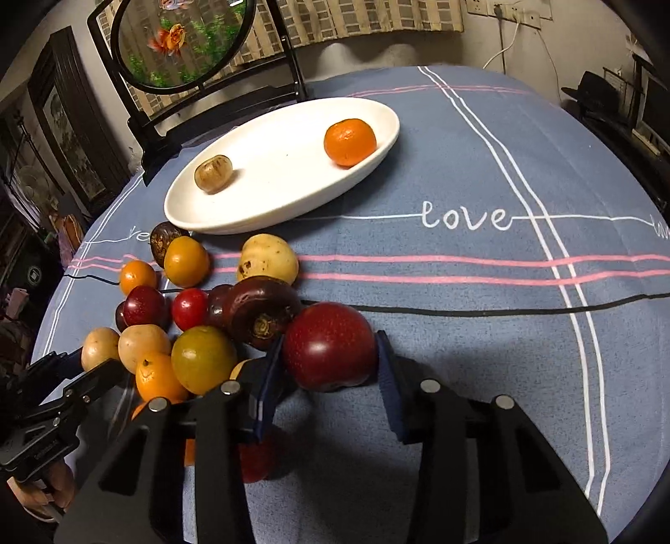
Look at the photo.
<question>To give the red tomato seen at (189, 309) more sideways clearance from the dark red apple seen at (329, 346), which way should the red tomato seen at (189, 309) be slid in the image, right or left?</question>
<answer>left</answer>
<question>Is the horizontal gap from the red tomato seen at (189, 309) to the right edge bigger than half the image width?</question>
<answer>yes</answer>
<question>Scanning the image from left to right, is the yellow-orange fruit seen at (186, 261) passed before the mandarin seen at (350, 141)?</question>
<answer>yes</answer>
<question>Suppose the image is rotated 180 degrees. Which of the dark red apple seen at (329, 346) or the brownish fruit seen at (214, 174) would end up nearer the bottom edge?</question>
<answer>the brownish fruit</answer>
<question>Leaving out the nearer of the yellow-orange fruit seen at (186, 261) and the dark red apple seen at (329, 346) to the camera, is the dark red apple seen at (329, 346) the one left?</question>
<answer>no</answer>
